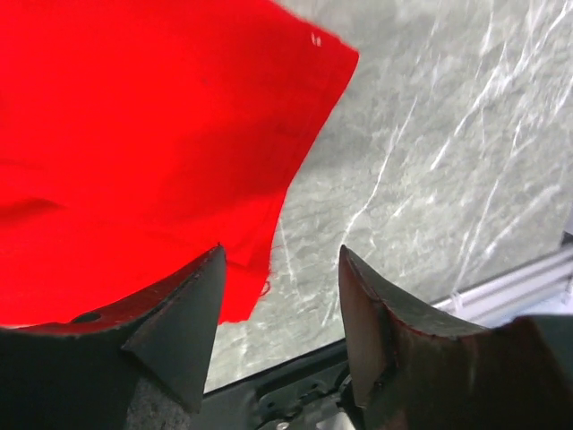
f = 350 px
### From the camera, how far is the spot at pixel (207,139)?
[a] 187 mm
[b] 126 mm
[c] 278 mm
[a] 187 mm

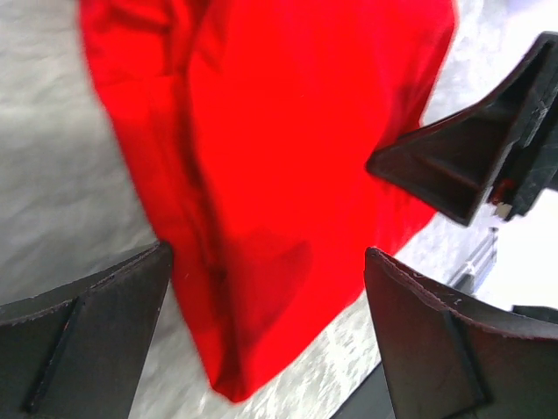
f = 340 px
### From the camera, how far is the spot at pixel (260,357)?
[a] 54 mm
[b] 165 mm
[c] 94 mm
[b] 165 mm

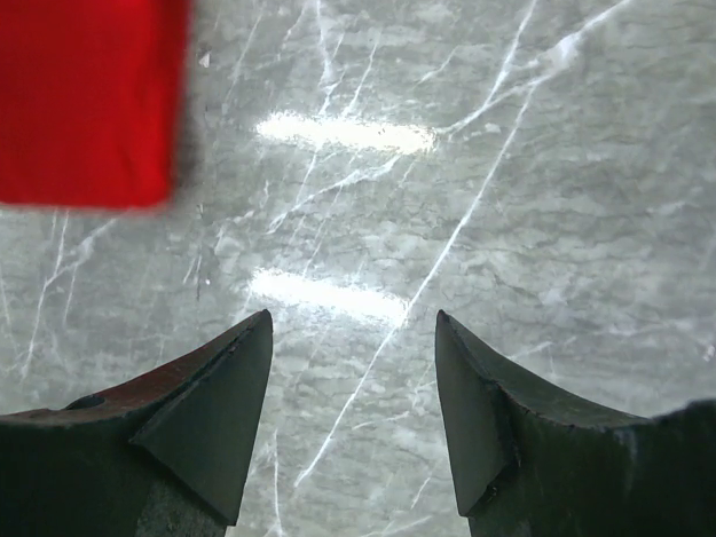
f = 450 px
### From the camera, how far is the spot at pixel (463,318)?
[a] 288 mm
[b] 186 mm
[a] 288 mm

